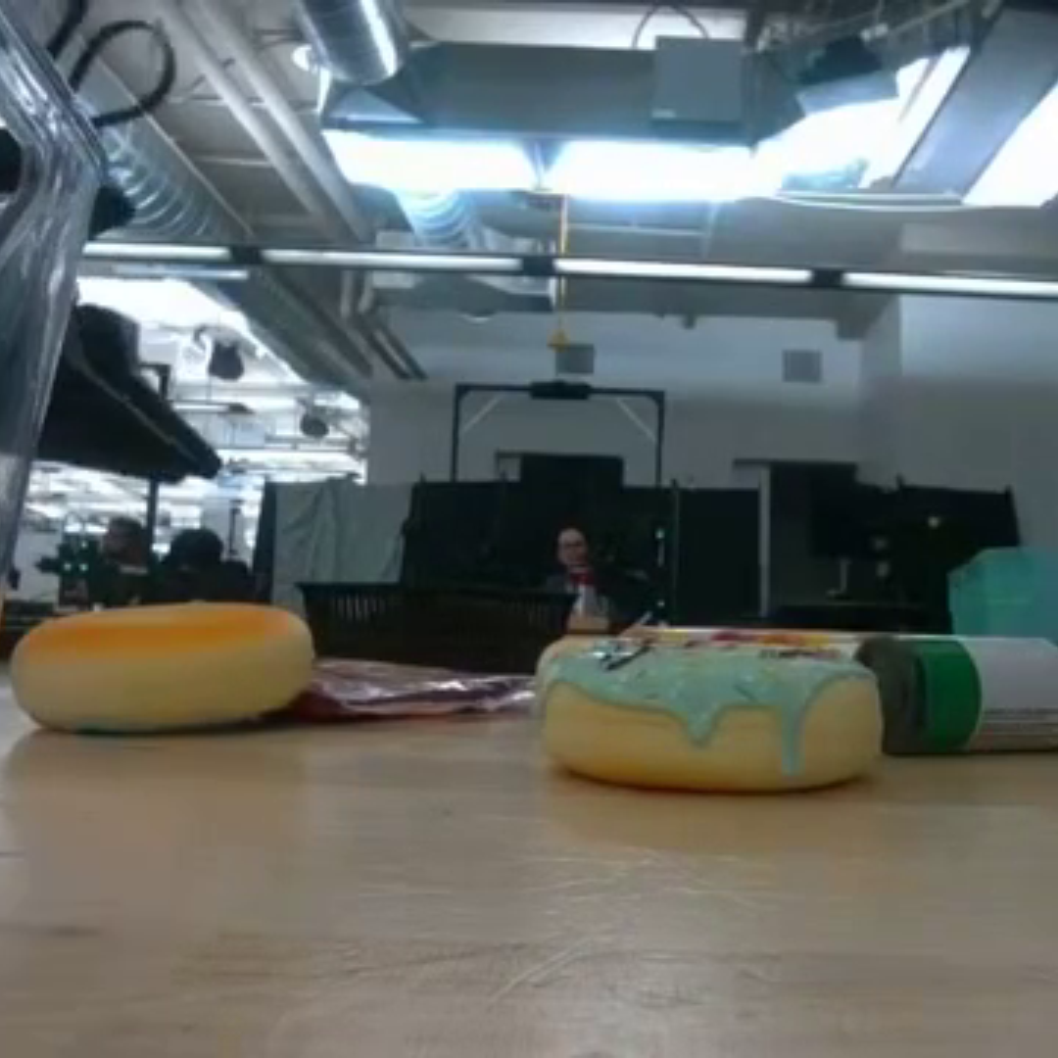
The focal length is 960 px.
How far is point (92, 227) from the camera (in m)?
0.397
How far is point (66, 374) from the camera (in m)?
0.348
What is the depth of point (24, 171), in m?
0.351
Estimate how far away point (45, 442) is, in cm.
35.2
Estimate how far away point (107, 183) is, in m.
0.374
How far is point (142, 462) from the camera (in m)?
0.367
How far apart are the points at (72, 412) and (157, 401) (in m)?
0.058
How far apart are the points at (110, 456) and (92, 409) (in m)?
0.018
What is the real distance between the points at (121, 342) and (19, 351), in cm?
7.6
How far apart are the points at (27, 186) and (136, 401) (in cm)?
9.3
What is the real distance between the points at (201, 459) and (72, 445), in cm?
6.3
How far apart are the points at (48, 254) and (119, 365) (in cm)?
5.0
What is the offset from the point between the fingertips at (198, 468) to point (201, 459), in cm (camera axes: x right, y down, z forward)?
-0.7, -0.5, 1.8
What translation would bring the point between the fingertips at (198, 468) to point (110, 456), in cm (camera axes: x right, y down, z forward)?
-1.7, -0.2, -3.5
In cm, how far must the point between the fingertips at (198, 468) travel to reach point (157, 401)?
4.2
